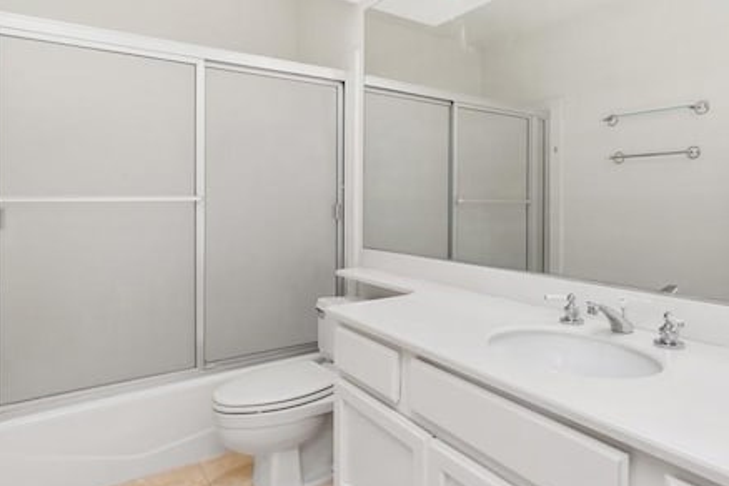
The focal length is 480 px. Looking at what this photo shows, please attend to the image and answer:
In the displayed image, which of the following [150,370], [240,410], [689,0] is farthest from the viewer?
[150,370]

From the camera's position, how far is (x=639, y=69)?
129cm

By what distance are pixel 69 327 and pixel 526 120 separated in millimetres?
1948

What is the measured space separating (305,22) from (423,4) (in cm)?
120

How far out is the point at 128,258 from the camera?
215cm

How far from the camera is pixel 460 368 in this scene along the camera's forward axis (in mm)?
1070

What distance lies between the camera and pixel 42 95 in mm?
1940

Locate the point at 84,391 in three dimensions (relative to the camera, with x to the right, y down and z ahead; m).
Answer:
(-1.11, 0.59, 2.10)

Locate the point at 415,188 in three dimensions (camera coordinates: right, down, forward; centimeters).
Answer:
(25, -26, 226)

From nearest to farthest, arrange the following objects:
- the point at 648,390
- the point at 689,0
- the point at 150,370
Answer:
the point at 648,390 < the point at 689,0 < the point at 150,370

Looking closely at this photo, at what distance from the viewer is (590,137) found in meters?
1.45

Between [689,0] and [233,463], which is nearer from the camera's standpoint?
[689,0]

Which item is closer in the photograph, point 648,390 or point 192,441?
point 648,390

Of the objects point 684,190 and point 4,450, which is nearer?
point 684,190

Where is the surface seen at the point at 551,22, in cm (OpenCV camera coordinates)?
(64, -75, 153)

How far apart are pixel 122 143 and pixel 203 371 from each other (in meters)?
1.06

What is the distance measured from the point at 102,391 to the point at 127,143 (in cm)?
103

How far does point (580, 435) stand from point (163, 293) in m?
1.87

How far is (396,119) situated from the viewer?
2.32m

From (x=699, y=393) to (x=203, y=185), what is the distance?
202 centimetres

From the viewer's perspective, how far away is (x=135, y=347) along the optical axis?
2191mm

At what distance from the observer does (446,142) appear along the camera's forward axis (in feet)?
6.82

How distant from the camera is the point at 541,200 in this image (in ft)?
5.29
